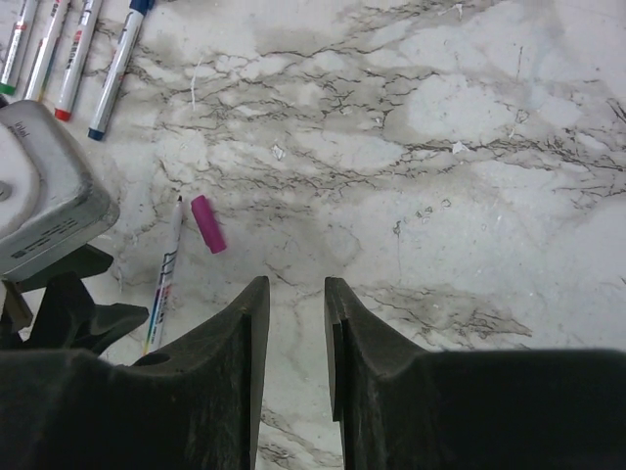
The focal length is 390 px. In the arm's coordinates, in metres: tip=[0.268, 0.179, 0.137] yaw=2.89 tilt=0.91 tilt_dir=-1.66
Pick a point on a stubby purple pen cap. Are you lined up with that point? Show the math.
Stubby purple pen cap: at (201, 206)
Spot straight below the gripper: (336, 264)
Gap right in the picture ≈ -0.096 m
Gap up in the picture ≈ 0.041 m
Picture right, in the arm's axes = (cos(yaw), sin(yaw)) = (cos(2.89), sin(2.89)) = (-0.969, 0.249)
Picture up, in the arm's axes = (-sin(yaw), cos(yaw)) = (-0.249, -0.969)
Move = gap right * picture right + gap up * picture up = -0.096 * (-0.969, 0.249) + 0.041 * (-0.249, -0.969) = (0.083, -0.064) m
Target = tip + move = (0.268, 0.179) + (0.083, -0.064) = (0.351, 0.115) m
Distance to move = sqrt(0.083^2 + (-0.064)^2) = 0.105 m
Lined up (within 0.02 m)? 0.105 >= 0.02, so no
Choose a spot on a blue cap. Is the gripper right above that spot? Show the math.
Blue cap: at (94, 134)
Spot straight below the gripper: (336, 264)
Gap right in the picture ≈ -0.183 m
Gap up in the picture ≈ 0.098 m
Picture right, in the arm's axes = (cos(yaw), sin(yaw)) = (cos(2.89), sin(2.89)) = (-0.969, 0.249)
Picture up, in the arm's axes = (-sin(yaw), cos(yaw)) = (-0.249, -0.969)
Move = gap right * picture right + gap up * picture up = -0.183 * (-0.969, 0.249) + 0.098 * (-0.249, -0.969) = (0.153, -0.141) m
Target = tip + move = (0.268, 0.179) + (0.153, -0.141) = (0.421, 0.038) m
Distance to move = sqrt(0.153^2 + (-0.141)^2) = 0.208 m
Lined up (within 0.02 m)? 0.208 >= 0.02, so no
